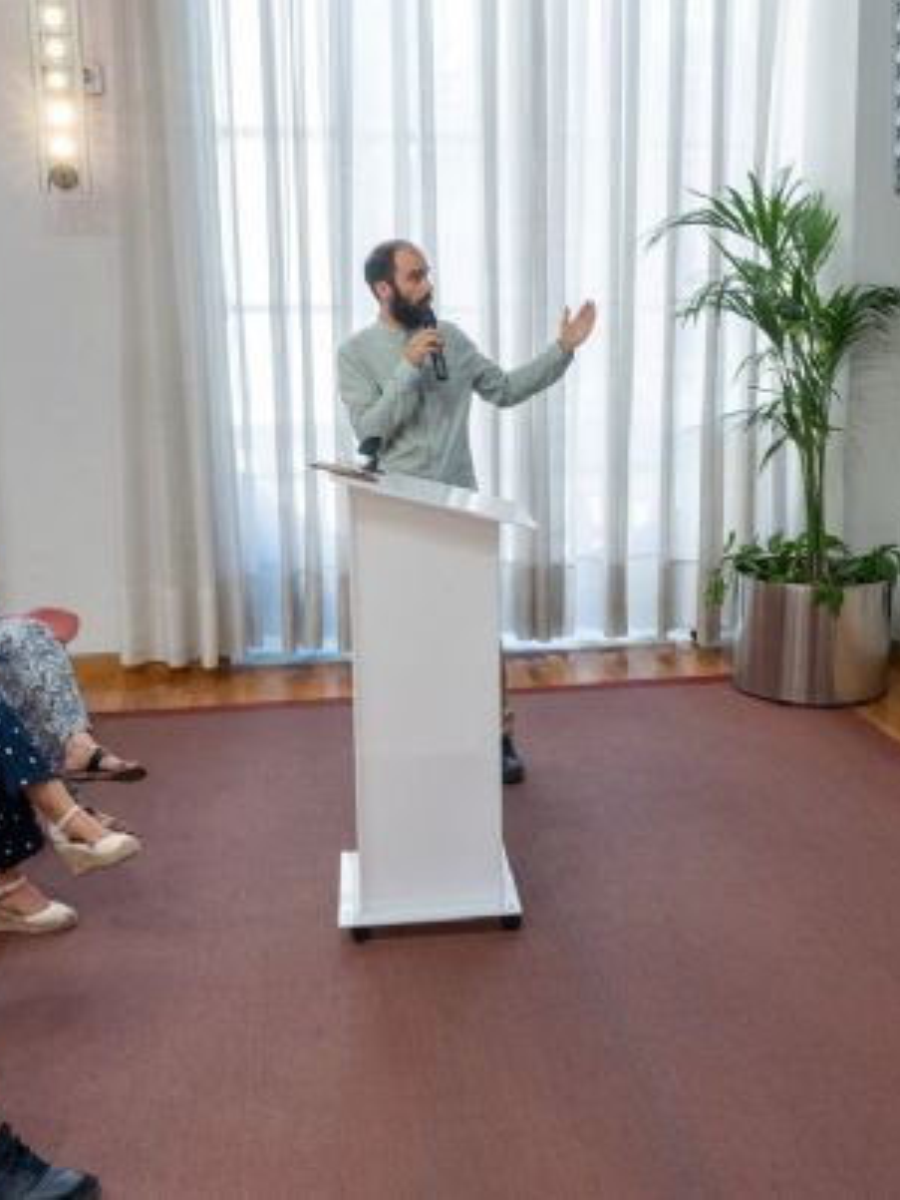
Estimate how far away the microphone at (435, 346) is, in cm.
344.5
